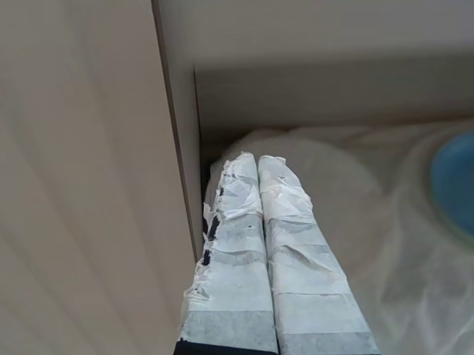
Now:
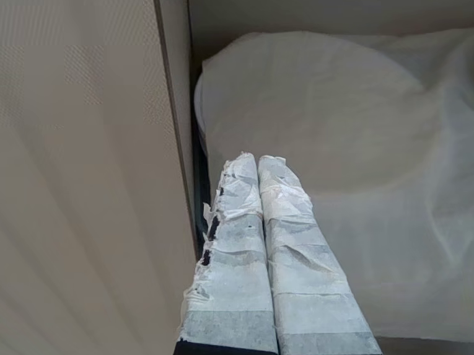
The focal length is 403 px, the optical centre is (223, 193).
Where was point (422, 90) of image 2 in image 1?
[381, 192]
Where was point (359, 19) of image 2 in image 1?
[336, 119]
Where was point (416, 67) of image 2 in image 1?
[380, 166]
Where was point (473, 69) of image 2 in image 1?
[423, 172]
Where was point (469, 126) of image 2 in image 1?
[415, 225]
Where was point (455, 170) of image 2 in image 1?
[400, 264]
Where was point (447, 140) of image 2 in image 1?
[396, 239]
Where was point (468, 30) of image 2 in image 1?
[424, 129]
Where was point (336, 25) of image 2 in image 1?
[318, 123]
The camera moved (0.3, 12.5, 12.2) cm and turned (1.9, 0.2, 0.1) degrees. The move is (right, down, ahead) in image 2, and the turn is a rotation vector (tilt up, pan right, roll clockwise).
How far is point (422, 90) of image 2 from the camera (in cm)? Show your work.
In image 1: (381, 192)
Lens distortion: small
With the camera's turn undone = (381, 192) rotated by (-1.9, -0.2, -0.1) degrees = (379, 205)
Disparity in y = 205 - 90 = 115 px
Pixels from centre = 205 - 193 = 12 px
Depth = (focal length * move down - pixels from centre * move ahead) / disparity = (403 * 12.5 - 12 * 12.2) / 115 = (5037.5 - 146.4) / 115 = 4891.1 / 115 = 42.5 cm
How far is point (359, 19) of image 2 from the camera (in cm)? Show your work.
In image 1: (336, 119)
Lens distortion: small
With the camera's turn undone = (336, 119) rotated by (-1.9, -0.2, -0.1) degrees = (334, 133)
Disparity in y = 133 - 19 = 114 px
Pixels from centre = 133 - 193 = -60 px
Depth = (focal length * move down - pixels from centre * move ahead) / disparity = (403 * 12.5 - (-60) * 12.2) / 114 = (5037.5 - (-732)) / 114 = 5769.5 / 114 = 50.6 cm
